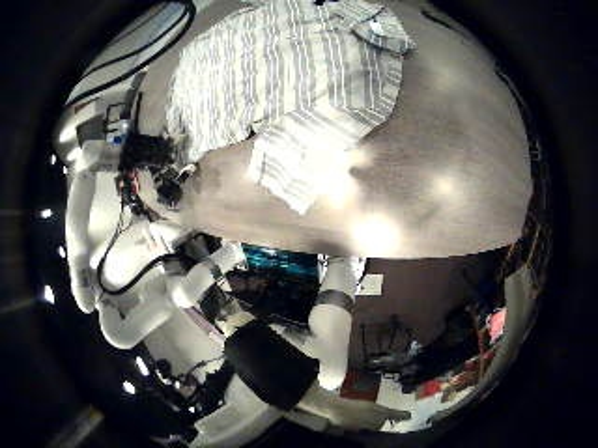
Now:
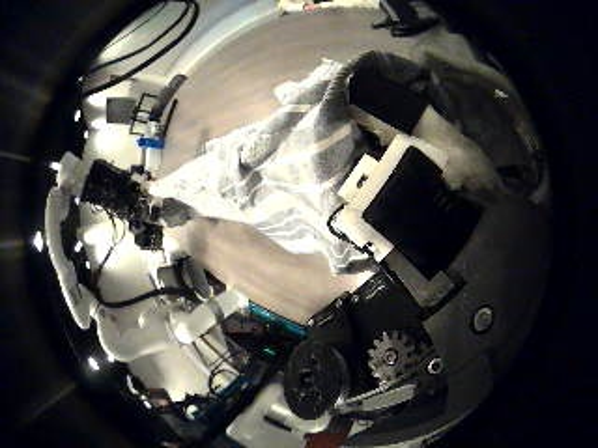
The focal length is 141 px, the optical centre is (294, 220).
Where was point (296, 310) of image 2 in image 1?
[283, 233]
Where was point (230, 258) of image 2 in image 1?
[212, 202]
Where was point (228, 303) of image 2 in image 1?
[225, 258]
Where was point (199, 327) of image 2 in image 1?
[196, 289]
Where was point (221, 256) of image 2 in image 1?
[205, 205]
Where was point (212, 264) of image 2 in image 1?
[199, 219]
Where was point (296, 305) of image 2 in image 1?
[281, 226]
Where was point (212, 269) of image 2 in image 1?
[201, 226]
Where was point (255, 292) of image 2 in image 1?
[241, 229]
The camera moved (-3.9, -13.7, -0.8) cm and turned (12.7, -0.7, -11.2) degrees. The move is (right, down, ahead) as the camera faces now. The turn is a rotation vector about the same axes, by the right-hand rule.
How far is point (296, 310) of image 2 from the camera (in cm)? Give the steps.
Match in image 1: (283, 233)
Lens distortion: too large to triangulate
Depth by eye: about 33.1 cm
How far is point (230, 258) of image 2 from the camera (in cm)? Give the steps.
Match in image 1: (212, 202)
Lens distortion: too large to triangulate
Depth by eye: about 42.3 cm
